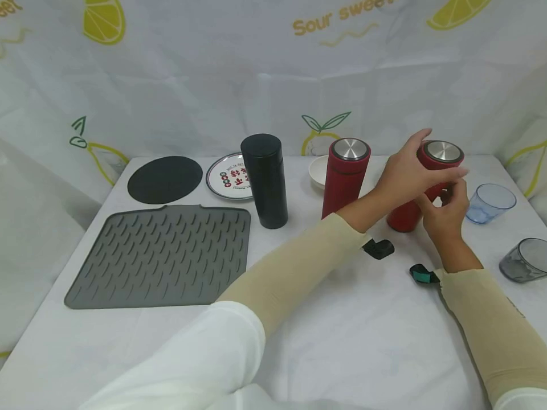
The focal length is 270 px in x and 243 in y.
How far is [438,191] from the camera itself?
44.7 centimetres

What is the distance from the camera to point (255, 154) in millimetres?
424

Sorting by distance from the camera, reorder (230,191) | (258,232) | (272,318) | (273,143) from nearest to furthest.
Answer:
(272,318), (273,143), (258,232), (230,191)

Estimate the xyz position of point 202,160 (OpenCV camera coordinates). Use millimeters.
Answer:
(-200, -142, 784)

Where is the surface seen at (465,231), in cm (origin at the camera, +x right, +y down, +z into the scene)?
(41.5, 6.5, 53.7)

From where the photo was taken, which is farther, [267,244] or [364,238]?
[267,244]

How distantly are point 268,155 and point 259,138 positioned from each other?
0.105 feet

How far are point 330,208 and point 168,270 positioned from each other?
340 millimetres

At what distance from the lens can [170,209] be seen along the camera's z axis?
2.088 ft

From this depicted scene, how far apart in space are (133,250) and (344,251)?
436mm

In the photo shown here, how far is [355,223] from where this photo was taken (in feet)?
1.25

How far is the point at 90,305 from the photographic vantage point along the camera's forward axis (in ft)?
1.67

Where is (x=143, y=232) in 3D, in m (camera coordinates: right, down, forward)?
(-0.275, 0.066, 0.601)

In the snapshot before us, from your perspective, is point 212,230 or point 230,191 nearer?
point 212,230

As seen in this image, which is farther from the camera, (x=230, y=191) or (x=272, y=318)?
(x=230, y=191)

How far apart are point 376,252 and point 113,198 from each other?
611mm

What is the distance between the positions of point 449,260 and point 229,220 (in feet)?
1.43

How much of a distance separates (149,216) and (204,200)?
125 millimetres

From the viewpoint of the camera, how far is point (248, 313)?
31.8 centimetres

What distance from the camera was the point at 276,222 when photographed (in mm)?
569

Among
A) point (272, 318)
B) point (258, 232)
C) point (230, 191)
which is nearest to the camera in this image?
point (272, 318)

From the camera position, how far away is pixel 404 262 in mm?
491

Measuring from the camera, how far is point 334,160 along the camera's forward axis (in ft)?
1.37
